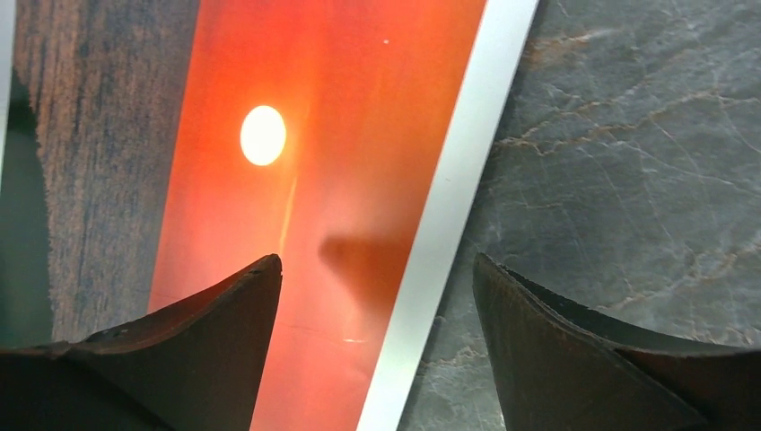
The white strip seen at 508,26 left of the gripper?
no

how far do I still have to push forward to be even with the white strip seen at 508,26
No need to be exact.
About 61 millimeters along the axis.

